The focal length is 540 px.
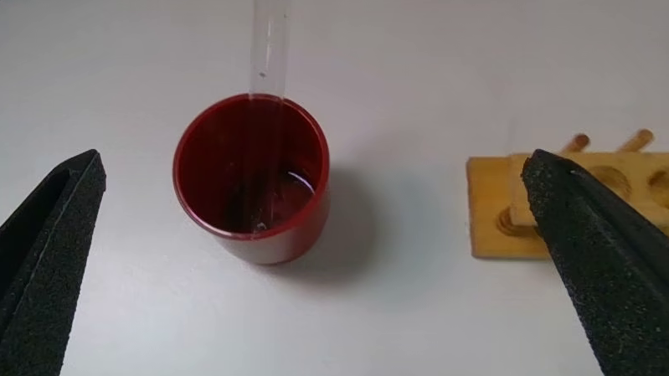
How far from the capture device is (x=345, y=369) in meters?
0.329

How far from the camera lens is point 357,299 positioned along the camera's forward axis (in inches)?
13.55

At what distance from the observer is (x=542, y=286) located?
0.345m

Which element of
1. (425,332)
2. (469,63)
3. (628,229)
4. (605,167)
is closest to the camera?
(628,229)

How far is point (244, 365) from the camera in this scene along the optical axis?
0.331 m

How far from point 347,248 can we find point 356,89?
11.8 cm

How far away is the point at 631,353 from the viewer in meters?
0.091

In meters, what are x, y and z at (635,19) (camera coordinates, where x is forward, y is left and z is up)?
(0.408, -0.212, 0.120)

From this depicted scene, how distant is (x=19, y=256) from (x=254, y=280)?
27.3 centimetres

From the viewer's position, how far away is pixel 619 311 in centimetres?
9.4

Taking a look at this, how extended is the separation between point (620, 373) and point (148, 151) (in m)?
0.349

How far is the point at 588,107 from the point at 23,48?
435 mm

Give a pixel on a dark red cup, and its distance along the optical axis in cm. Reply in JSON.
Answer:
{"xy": [269, 243], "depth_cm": 27.7}

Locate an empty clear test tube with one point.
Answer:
[272, 30]

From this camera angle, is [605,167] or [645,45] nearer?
[605,167]

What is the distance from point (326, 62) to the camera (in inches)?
15.95

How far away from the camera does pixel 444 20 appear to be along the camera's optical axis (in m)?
0.414

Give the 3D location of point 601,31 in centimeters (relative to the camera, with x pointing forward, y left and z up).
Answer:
(40.6, -18.8, 11.2)

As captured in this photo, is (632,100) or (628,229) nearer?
(628,229)
